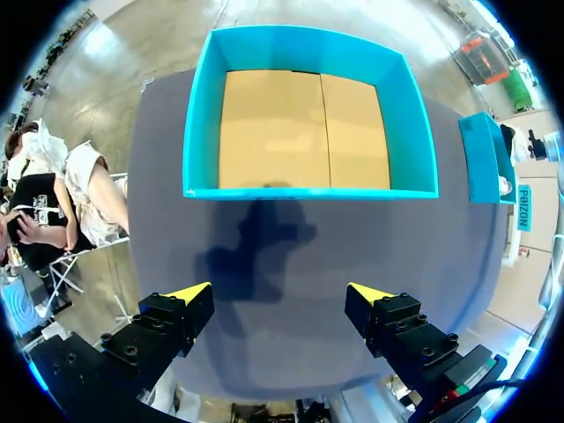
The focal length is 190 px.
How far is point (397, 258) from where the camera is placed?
372mm

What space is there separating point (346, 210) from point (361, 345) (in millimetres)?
379

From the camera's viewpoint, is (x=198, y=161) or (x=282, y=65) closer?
(x=198, y=161)

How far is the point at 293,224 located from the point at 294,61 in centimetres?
34.4

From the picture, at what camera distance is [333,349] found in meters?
0.377

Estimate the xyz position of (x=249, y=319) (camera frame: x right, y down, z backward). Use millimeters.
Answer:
(-67, 225, -358)

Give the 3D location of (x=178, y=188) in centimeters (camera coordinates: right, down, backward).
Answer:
(-20.4, -5.6, -33.1)

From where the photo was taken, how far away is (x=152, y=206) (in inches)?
12.93

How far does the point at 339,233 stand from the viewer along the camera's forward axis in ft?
1.171

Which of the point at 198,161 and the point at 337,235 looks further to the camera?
the point at 337,235

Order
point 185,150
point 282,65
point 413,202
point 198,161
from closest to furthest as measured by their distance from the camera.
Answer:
point 185,150 < point 198,161 < point 282,65 < point 413,202

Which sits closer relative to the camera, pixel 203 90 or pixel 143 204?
pixel 203 90

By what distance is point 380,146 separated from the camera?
0.347m

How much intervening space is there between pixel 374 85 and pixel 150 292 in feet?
2.433

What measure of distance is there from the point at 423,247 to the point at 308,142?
0.391 meters

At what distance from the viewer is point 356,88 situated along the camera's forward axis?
334mm

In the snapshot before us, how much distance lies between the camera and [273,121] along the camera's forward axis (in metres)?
0.329

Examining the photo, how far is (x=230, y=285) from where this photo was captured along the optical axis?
35.0cm

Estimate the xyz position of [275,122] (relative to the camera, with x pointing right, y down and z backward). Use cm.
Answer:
(-1.0, -18.2, -32.9)

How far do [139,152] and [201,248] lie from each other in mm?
267

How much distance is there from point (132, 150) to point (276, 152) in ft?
1.127

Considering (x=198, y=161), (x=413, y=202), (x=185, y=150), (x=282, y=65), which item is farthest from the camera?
(x=413, y=202)

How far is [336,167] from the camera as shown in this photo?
1.127ft
